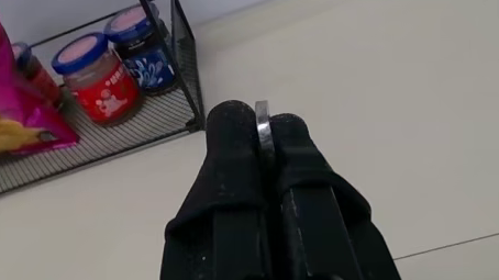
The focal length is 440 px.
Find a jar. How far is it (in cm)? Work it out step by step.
Pixel: (96, 76)
Opposite edges: (72, 41), (124, 119)
Apparent span = sqrt((124 - 72)^2 + (119 - 41)^2) = 94 px
Real span: about 9.3 cm
Distance = focal length * real span / apparent span = 440 * 9.3 / 94 = 43.5 cm
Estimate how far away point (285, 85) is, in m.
0.406
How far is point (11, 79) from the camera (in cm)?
40.0
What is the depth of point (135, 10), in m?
0.448
